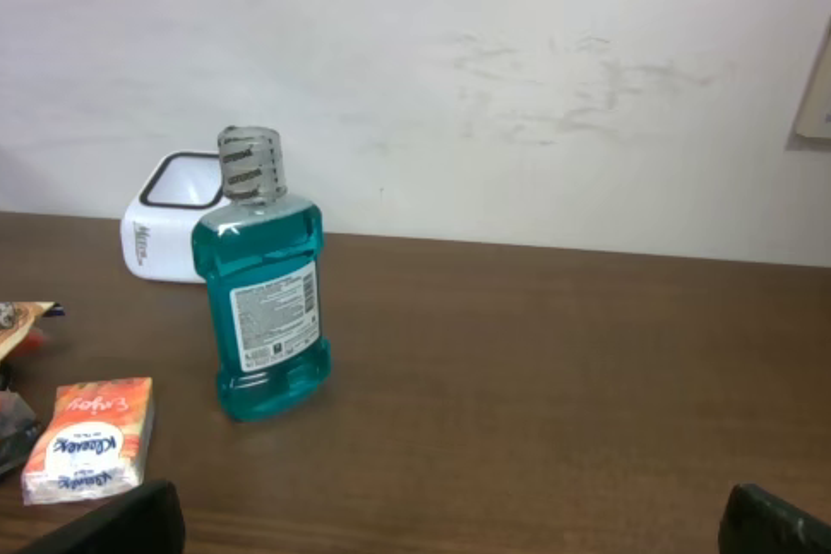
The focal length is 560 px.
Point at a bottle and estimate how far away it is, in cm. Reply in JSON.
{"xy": [257, 239], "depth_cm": 30.5}
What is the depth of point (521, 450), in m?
0.346
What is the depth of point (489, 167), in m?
0.602
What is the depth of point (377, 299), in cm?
50.6
